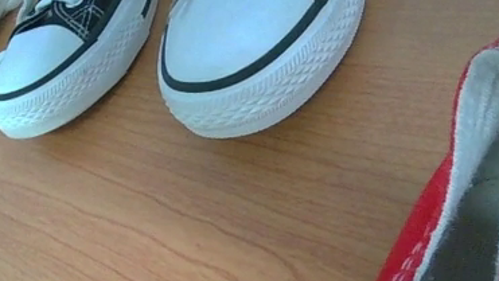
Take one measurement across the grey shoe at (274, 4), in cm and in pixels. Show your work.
Actual size ≈ 7.7 cm
Edge pixels: (175, 4), (363, 4)
Size in pixels = 363 − 175 = 188 px
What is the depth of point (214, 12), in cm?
20.3
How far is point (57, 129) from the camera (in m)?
0.299
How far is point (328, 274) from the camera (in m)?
0.179
